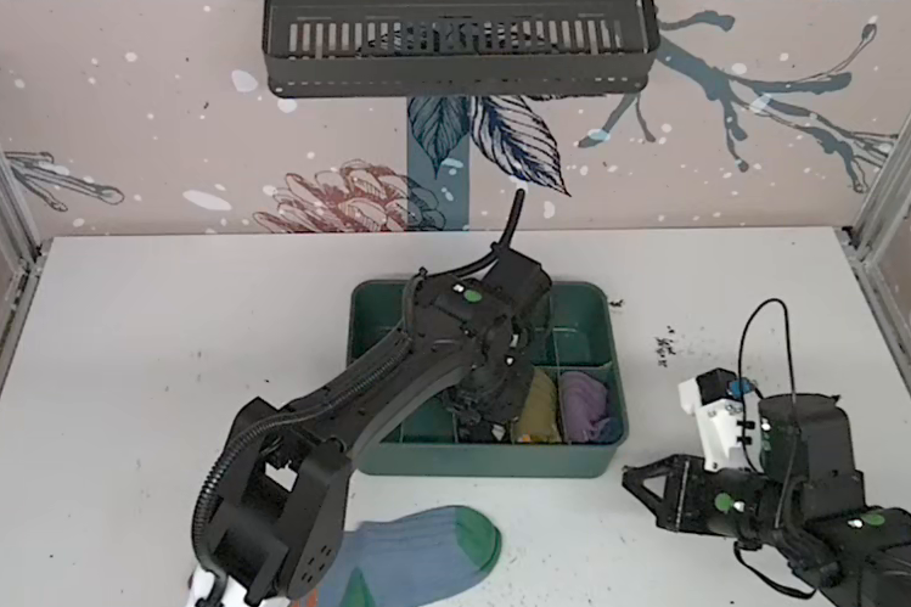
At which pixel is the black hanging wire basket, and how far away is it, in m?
(365, 39), 1.073 m
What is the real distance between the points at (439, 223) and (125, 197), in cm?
43.7
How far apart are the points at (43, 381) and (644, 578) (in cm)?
74.1
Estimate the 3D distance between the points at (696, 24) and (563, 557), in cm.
62.7
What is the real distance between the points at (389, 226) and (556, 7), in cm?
39.9
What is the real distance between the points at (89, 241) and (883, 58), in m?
1.055
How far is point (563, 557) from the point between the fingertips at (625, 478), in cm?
13.1
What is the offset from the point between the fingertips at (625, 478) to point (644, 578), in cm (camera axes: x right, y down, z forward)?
3.4, 11.5, 6.0
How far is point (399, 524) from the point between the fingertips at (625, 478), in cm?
24.7
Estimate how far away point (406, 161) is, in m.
1.182
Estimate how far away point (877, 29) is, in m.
1.035
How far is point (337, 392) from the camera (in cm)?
66.2
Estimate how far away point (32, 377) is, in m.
1.093
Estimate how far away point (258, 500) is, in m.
0.644
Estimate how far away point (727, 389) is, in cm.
78.6
